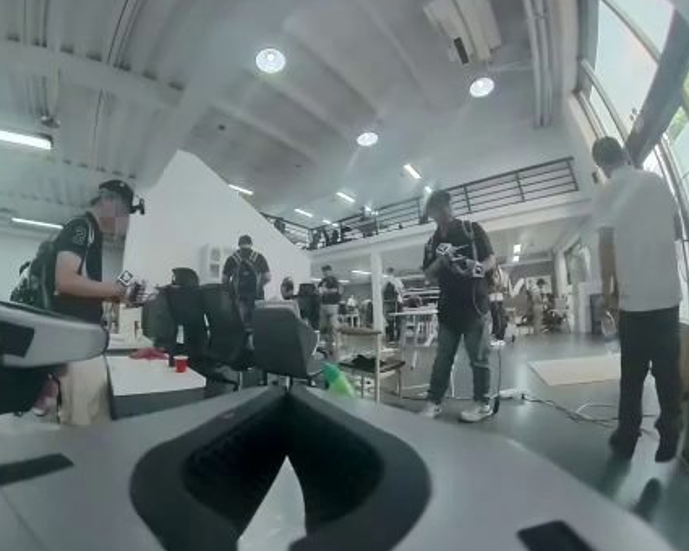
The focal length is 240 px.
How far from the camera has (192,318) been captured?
5.868 ft

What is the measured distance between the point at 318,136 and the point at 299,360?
7.056 m

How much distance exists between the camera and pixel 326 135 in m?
6.621

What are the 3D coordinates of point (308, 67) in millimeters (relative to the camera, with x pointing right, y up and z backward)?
(-583, 4546, -4277)

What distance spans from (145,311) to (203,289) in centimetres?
140.9

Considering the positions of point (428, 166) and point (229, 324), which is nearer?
point (229, 324)

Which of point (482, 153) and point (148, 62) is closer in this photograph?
point (148, 62)

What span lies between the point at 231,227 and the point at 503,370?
4.668 m

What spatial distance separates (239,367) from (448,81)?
6604 millimetres

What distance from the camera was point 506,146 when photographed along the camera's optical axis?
4.862 meters

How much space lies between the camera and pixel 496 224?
4827 millimetres

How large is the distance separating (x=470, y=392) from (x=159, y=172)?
3.926 metres

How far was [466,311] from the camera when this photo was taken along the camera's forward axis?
1689mm

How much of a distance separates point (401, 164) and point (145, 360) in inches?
273.97

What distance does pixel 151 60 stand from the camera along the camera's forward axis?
1.052 metres

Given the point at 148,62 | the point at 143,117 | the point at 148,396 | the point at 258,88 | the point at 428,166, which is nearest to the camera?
the point at 148,396

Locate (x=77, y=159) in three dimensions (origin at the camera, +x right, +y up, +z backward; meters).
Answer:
(-3.202, 1.429, -1.687)

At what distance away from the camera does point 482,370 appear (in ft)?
5.484

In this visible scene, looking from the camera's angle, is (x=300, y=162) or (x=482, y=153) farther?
(x=300, y=162)

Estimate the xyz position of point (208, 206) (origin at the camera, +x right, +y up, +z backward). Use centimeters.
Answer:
(-234.1, 120.8, -370.6)

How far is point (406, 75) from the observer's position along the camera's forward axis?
464.3 cm

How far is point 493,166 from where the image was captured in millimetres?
5096

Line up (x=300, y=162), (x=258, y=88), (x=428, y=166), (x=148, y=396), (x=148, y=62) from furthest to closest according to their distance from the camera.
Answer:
(x=300, y=162) > (x=428, y=166) > (x=258, y=88) > (x=148, y=62) > (x=148, y=396)
